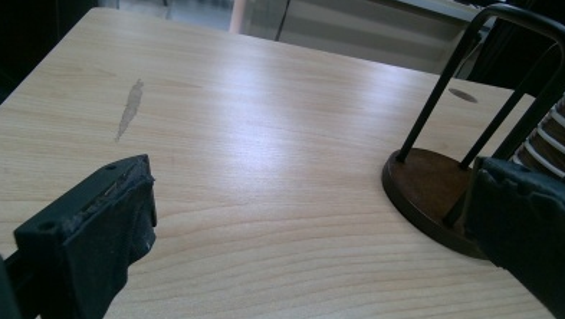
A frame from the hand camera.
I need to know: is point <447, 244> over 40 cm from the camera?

No.

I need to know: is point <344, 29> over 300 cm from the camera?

No.

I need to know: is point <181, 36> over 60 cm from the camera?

No.

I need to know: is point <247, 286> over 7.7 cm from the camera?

Yes.

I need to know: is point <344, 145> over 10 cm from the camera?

Yes.

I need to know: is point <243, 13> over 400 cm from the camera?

No.

